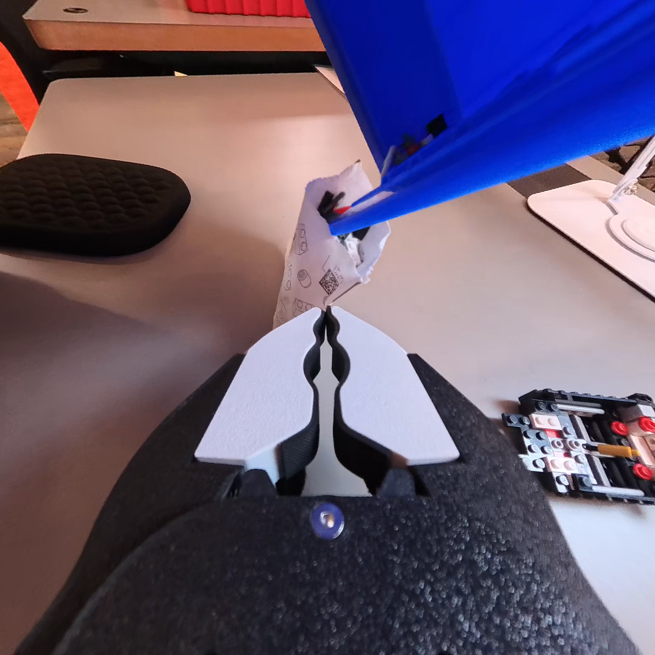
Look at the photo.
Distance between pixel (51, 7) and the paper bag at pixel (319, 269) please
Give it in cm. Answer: 73.6
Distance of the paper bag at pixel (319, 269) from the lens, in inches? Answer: 5.5
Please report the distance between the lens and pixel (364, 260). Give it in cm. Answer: 14.0
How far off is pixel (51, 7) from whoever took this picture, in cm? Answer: 45.0
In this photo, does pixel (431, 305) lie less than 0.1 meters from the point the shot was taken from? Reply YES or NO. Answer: NO
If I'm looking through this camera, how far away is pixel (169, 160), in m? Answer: 0.332
